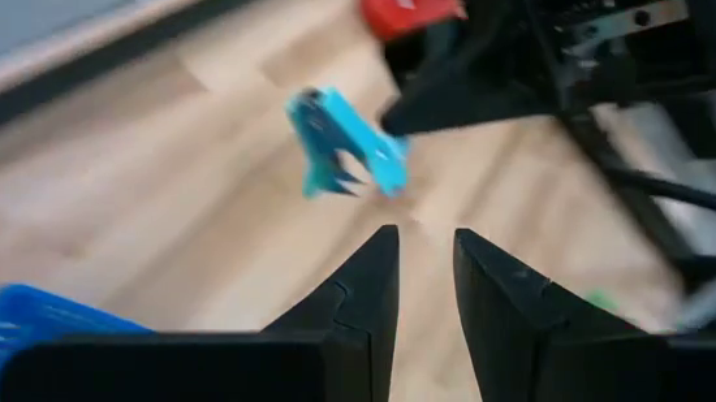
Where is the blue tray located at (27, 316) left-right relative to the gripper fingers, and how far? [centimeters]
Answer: Probably 21.3 centimeters to the left.
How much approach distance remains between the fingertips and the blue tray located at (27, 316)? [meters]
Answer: 0.096 meters along the approach axis.
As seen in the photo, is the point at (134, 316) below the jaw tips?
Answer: Yes.
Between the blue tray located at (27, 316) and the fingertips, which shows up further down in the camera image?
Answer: In the camera image, the blue tray located at (27, 316) appears further down.
